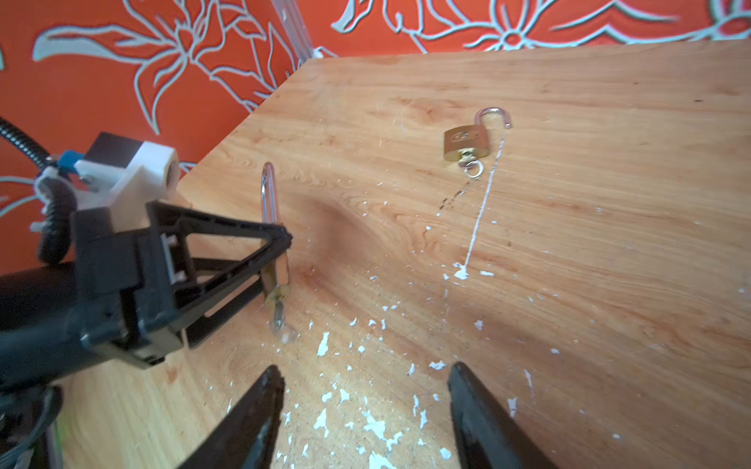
Question: If the big padlock at (x=278, y=271) and the small padlock at (x=465, y=141) swapped places, would the big padlock at (x=278, y=271) end up closer to the camera than it is now?
Answer: no

Question: Tap the big padlock at (x=278, y=271) on its side farthest from the small padlock at (x=465, y=141). Does it scoot right or left as the camera sees it?
Answer: right

Question: Which direction should a lid resting on the small padlock at (x=465, y=141) be shifted in the image to cover the big padlock at (x=278, y=271) instead, right or left?
Answer: left

Question: If this scene were split into depth-ordered layers for compositing, would the layer for the big padlock at (x=278, y=271) sit above the layer for the small padlock at (x=465, y=141)?
Answer: yes

